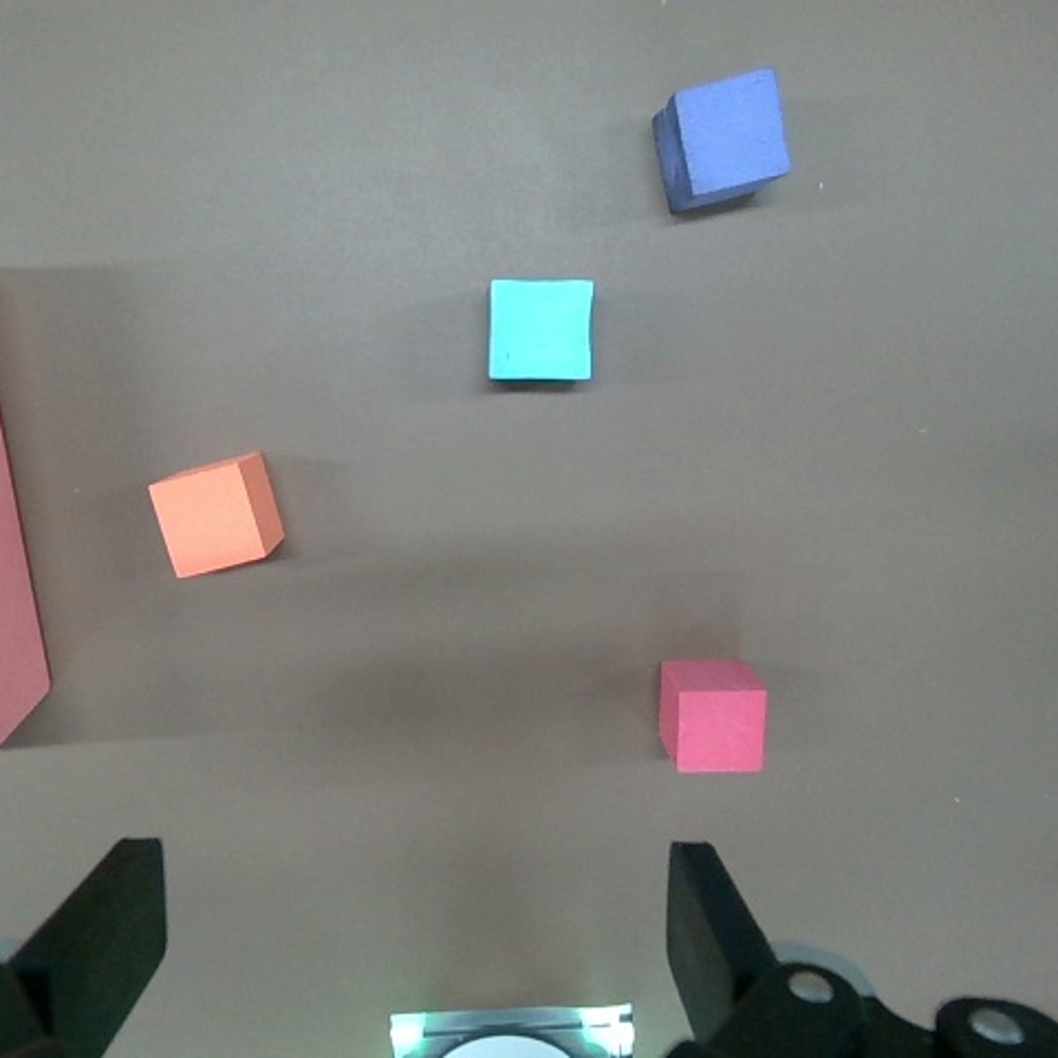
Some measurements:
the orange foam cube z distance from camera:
53.8 centimetres
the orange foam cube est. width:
7.6 centimetres
